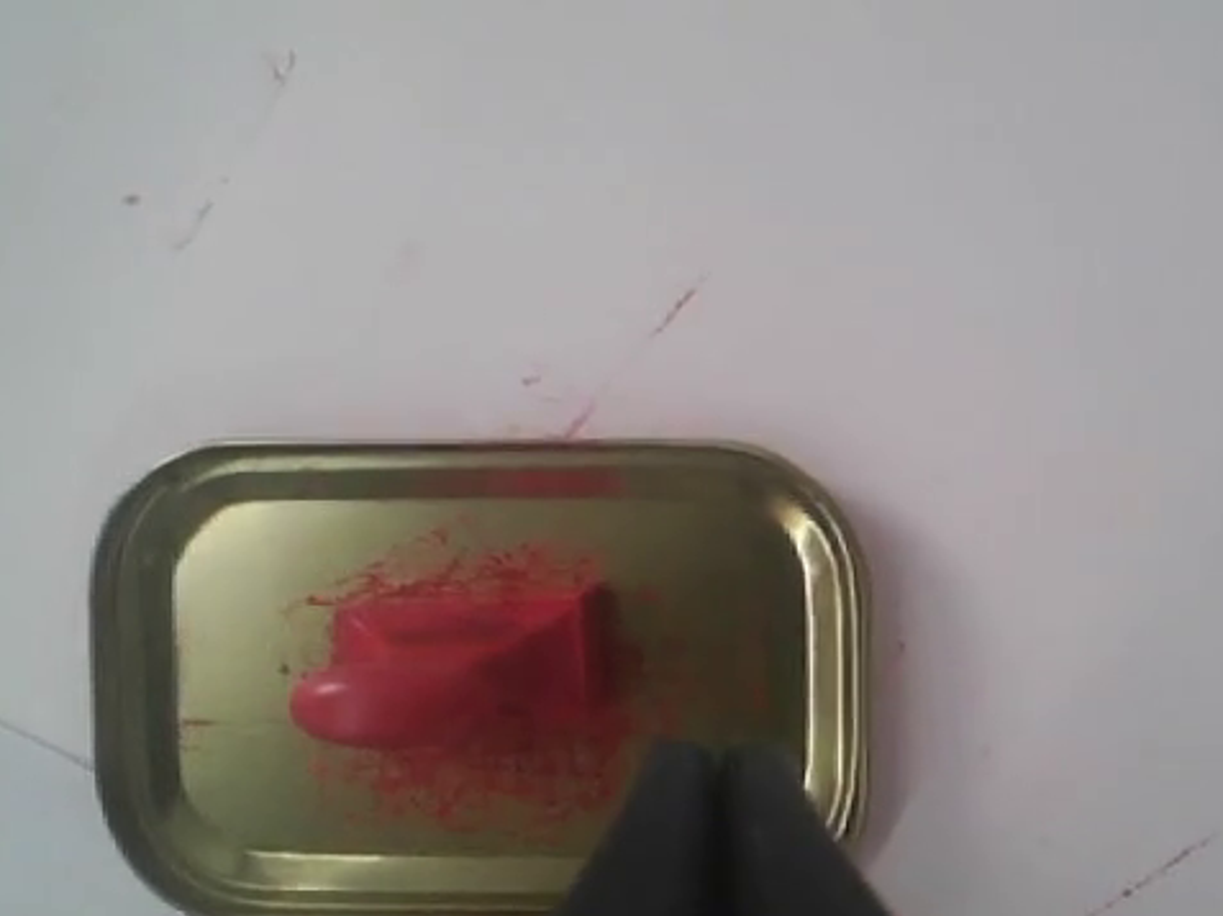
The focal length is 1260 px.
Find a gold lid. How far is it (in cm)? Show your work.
Pixel: (749, 552)
Opposite edges: (93, 688), (867, 688)
Span in pixels = 867 - 93 = 774 px
True span ≈ 14.0 cm
Depth = focal length * true span / span in pixels = 1260 * 14.0 / 774 = 22.8 cm
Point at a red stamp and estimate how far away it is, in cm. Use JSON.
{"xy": [455, 663], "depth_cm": 22.1}
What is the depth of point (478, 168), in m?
0.224
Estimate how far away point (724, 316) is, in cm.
22.0
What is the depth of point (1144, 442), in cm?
21.3
